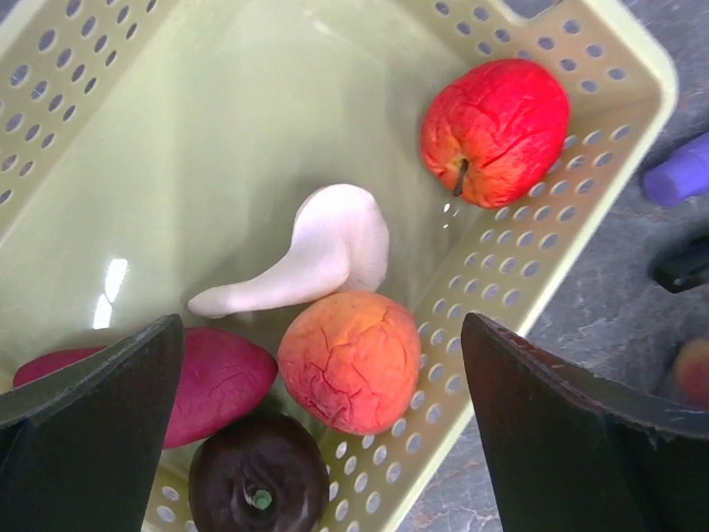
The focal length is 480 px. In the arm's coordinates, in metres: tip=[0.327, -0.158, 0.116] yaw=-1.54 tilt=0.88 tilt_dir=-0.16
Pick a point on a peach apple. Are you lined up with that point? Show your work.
Peach apple: pixel (350, 360)
Where the gripper would land if it went straight down: (289, 304)
Offset right in the picture ≈ 0.020 m
Offset up in the picture ≈ -0.020 m
Picture right, in the arm's axes = (cos(yaw), sin(yaw)) = (cos(-1.54), sin(-1.54)) = (0.031, -1.000)
Picture up, in the arm's axes = (-sin(yaw), cos(yaw)) = (1.000, 0.031)
Move = offset right · picture right + offset up · picture up = 0.020 · (0.031, -1.000) + (-0.020) · (1.000, 0.031) = (-0.019, -0.021) m
Goal = tip + move = (0.327, -0.158) + (-0.019, -0.021) = (0.308, -0.179) m
Length of the move = √((-0.019)² + (-0.021)²) = 0.028 m
Lined up (within 0.02 m)? 0.028 ≥ 0.02, so no
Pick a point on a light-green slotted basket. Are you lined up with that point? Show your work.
Light-green slotted basket: pixel (18, 122)
Where the gripper would land if it went straight down: (289, 304)
Offset right in the picture ≈ -0.103 m
Offset up in the picture ≈ 0.072 m
Picture right, in the arm's axes = (cos(yaw), sin(yaw)) = (cos(-1.54), sin(-1.54)) = (0.031, -1.000)
Picture up, in the arm's axes = (-sin(yaw), cos(yaw)) = (1.000, 0.031)
Move = offset right · picture right + offset up · picture up = -0.103 · (0.031, -1.000) + 0.072 · (1.000, 0.031) = (0.069, 0.105) m
Goal = tip + move = (0.327, -0.158) + (0.069, 0.105) = (0.396, -0.053) m
Length of the move = √(0.069² + 0.105²) = 0.126 m
Lined up (within 0.02 m)? 0.126 ≥ 0.02, so no
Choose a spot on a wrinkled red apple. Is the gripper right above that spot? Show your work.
Wrinkled red apple: pixel (494, 132)
Where the gripper would land if it went straight down: (289, 304)
Offset right in the picture ≈ 0.082 m
Offset up in the picture ≈ 0.075 m
Picture right, in the arm's axes = (cos(yaw), sin(yaw)) = (cos(-1.54), sin(-1.54)) = (0.031, -1.000)
Picture up, in the arm's axes = (-sin(yaw), cos(yaw)) = (1.000, 0.031)
Move = offset right · picture right + offset up · picture up = 0.082 · (0.031, -1.000) + 0.075 · (1.000, 0.031) = (0.078, -0.080) m
Goal = tip + move = (0.327, -0.158) + (0.078, -0.080) = (0.405, -0.238) m
Length of the move = √(0.078² + (-0.080)²) = 0.112 m
Lined up (within 0.02 m)? 0.112 ≥ 0.02, so no
